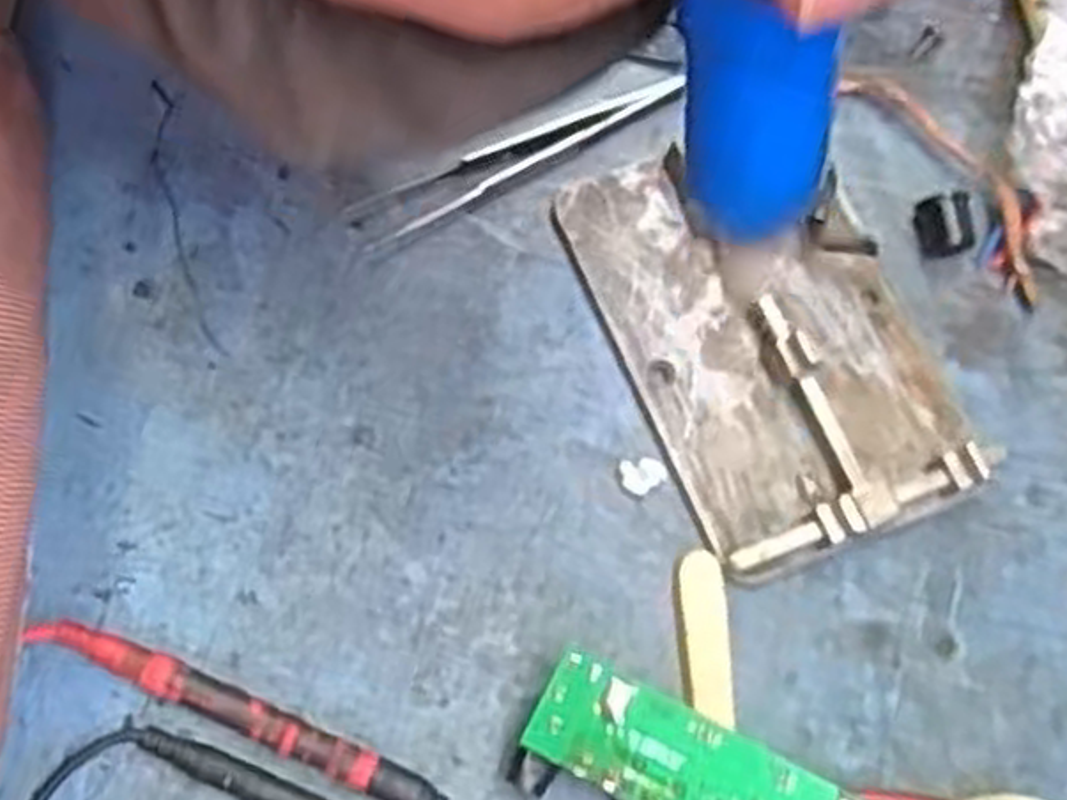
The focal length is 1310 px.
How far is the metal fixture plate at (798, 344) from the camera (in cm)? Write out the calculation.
Endpoints: (658, 156), (846, 546)
Actual size: about 11.7 cm
Size in the image = sqrt((846 - 658)^2 + (546 - 156)^2) = 433 px
Distance from the camera = focal length * actual size / size in the image = 1310 * 11.7 / 433 = 35.4 cm
